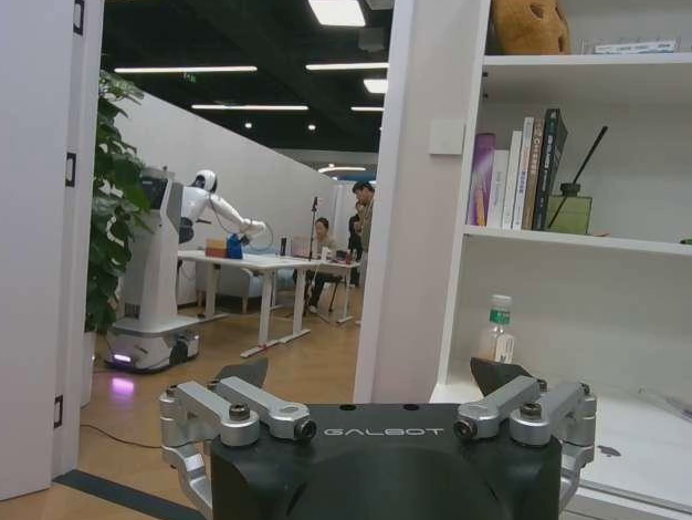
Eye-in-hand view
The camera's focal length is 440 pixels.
camera-nearest of the spot at (x=133, y=484) and the spot at (x=431, y=221)	The spot at (x=431, y=221).
camera depth of the spot at (x=167, y=351)	9.5 ft.
the spot at (x=174, y=94) or the spot at (x=76, y=345) farther away	The spot at (x=174, y=94).
the spot at (x=585, y=366) depth (from camera)	3.4 ft.
